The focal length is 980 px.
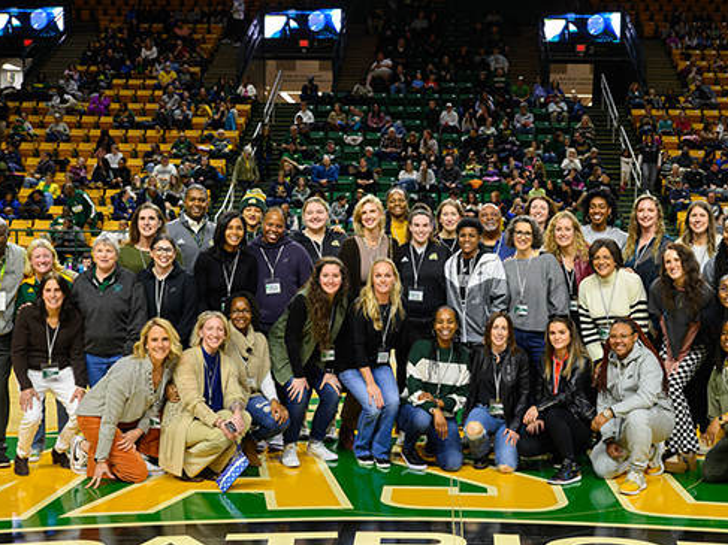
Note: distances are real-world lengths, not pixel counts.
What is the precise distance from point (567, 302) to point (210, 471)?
8.35 ft

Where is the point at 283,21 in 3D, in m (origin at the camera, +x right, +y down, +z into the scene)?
(-1.87, -5.87, 23.40)

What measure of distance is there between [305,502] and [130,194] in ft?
40.5

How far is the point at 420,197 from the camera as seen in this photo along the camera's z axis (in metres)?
16.9

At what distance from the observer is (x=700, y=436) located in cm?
694

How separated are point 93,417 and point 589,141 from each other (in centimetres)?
1429

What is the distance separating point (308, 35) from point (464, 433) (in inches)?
711

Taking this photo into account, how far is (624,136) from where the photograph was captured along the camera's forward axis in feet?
61.9

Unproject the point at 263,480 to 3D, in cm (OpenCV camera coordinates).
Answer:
(-61, 128, 608)

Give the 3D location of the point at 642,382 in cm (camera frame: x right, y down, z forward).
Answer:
(173, 69, 602)

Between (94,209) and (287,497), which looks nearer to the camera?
(287,497)

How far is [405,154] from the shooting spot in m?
17.8

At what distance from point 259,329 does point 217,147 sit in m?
12.6

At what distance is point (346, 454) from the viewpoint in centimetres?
670

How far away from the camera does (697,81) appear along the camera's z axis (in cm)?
2041

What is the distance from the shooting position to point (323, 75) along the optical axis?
2433cm

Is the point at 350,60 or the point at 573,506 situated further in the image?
the point at 350,60

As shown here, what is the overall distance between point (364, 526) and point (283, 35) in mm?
19588

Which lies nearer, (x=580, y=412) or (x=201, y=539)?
(x=201, y=539)

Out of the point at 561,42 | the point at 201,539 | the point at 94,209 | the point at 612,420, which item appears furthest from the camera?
the point at 561,42

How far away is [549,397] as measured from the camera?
6166 mm

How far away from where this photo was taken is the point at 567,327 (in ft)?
20.0

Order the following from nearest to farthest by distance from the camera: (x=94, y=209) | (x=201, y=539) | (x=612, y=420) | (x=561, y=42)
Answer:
(x=201, y=539) → (x=612, y=420) → (x=94, y=209) → (x=561, y=42)
